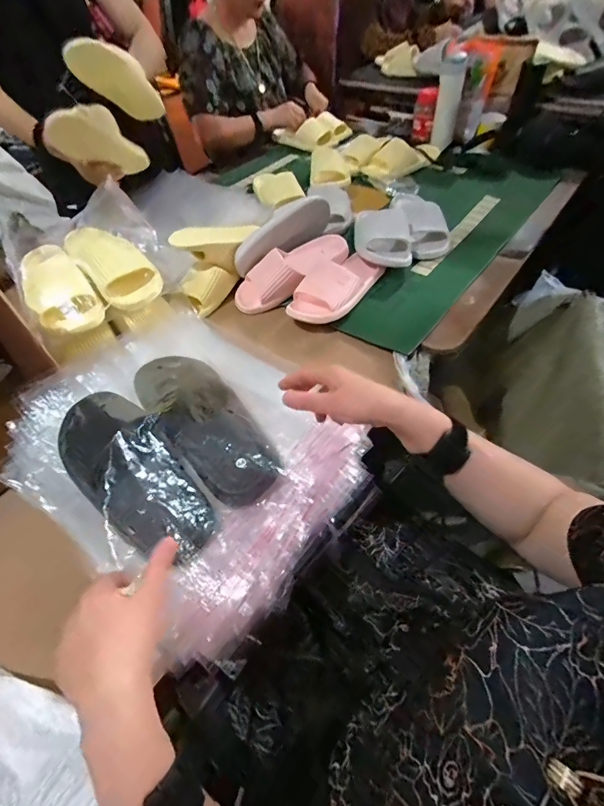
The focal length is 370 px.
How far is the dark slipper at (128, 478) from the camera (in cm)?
46.0
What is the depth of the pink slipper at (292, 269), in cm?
78.6
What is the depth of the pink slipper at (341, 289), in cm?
73.9
